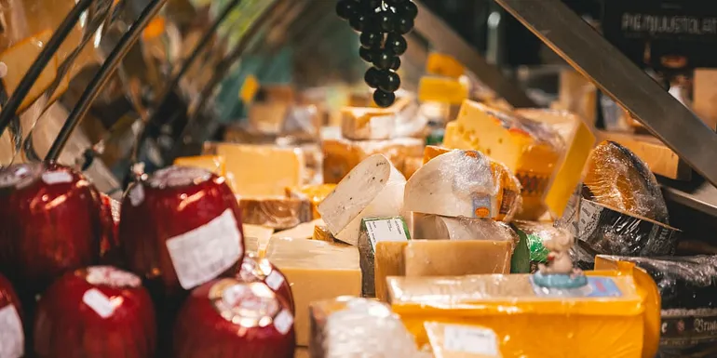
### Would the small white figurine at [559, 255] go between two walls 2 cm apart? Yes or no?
No.

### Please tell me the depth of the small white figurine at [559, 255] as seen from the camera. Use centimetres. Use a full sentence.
Looking through the camera, the small white figurine at [559, 255] is about 108.4 cm away.

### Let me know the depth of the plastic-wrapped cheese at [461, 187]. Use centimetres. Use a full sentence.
In this image, the depth of the plastic-wrapped cheese at [461, 187] is roughly 126.6 cm.

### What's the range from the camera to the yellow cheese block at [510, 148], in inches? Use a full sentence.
In this image, the depth of the yellow cheese block at [510, 148] is roughly 58.8 in.

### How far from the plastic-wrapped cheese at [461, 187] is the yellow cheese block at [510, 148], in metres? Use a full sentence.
The 3D distance between the yellow cheese block at [510, 148] and the plastic-wrapped cheese at [461, 187] comes to 0.248 m.

